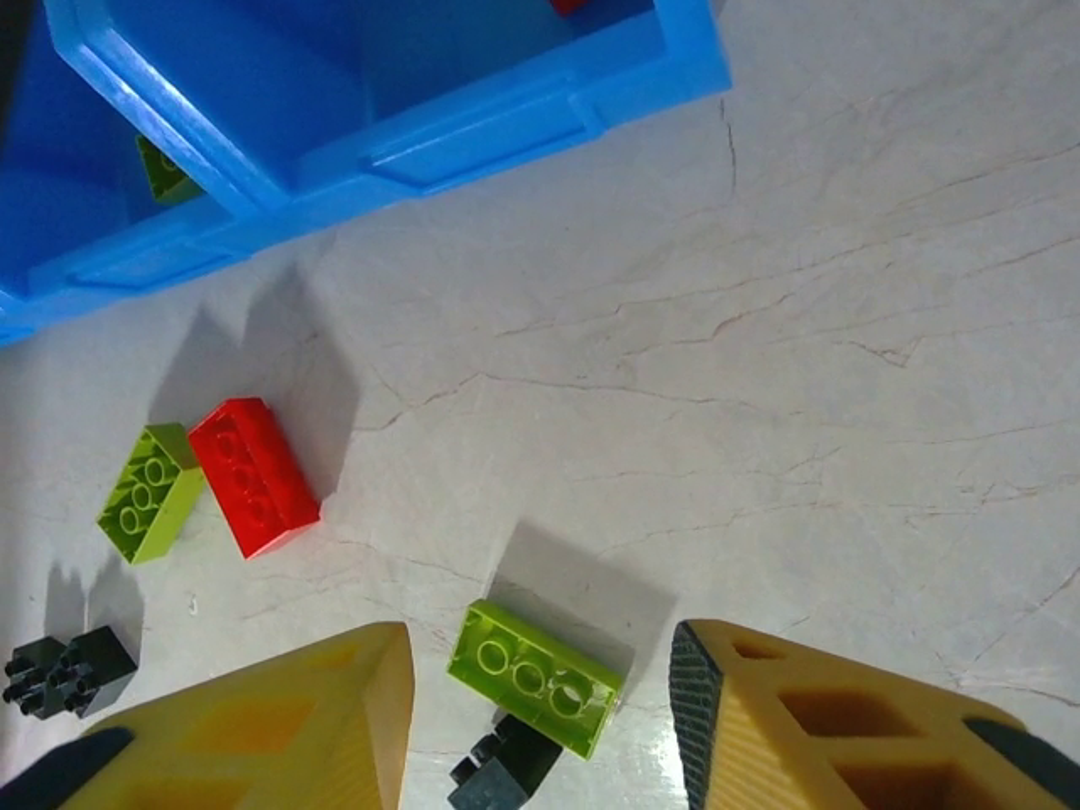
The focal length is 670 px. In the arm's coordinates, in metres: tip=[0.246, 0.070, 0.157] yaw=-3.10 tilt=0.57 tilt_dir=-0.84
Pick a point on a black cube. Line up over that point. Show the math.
Black cube: pixel (507, 768)
Spot straight below the gripper: (702, 495)
Offset right in the image ≈ -0.065 m
Offset up in the image ≈ -0.095 m
Image right, in the arm's axes = (cos(yaw), sin(yaw)) = (cos(-3.10), sin(-3.10)) = (-0.999, -0.042)
Image up, in the arm's axes = (-sin(yaw), cos(yaw)) = (0.042, -0.999)
Move = offset right × image right + offset up × image up = -0.065 × (-0.999, -0.042) + (-0.095) × (0.042, -0.999) = (0.061, 0.098) m
New position = tip + move = (0.246, 0.070) + (0.061, 0.098) = (0.307, 0.168) m
Length of the move = √(0.061² + 0.098²) = 0.115 m
Lined up to begin with (within 0.02 m)? 0.115 ≥ 0.02, so no
